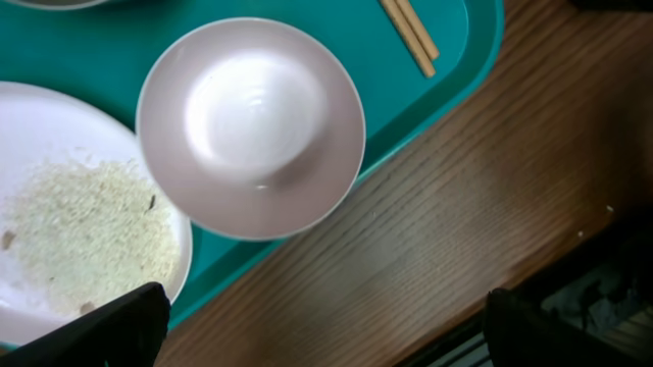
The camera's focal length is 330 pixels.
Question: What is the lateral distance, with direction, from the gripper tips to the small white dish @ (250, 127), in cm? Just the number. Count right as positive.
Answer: -5.0

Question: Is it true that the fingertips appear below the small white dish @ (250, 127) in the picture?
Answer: yes

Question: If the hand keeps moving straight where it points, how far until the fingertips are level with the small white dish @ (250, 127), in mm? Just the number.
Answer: 141

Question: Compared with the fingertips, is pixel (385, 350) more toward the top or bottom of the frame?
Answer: bottom

